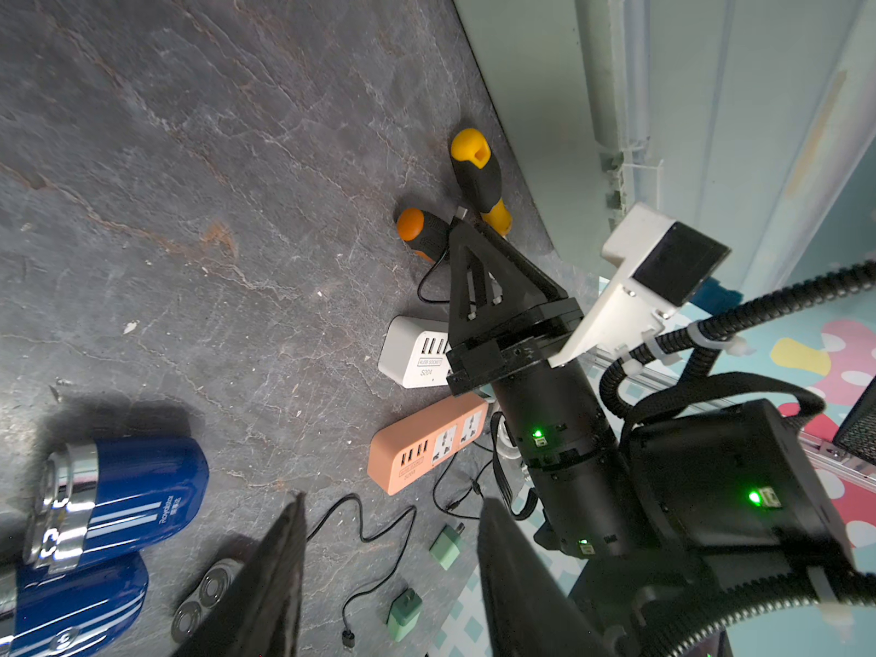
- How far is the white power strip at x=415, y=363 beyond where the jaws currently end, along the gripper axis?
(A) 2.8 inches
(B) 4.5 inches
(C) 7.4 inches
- (C)
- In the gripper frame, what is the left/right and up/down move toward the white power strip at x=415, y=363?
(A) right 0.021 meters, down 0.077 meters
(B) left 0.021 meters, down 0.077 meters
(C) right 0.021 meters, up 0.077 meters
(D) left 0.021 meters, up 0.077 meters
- (A)
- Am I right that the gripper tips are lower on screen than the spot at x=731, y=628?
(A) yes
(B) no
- (B)
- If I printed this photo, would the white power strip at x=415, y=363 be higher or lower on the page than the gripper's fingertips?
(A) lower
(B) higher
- (B)
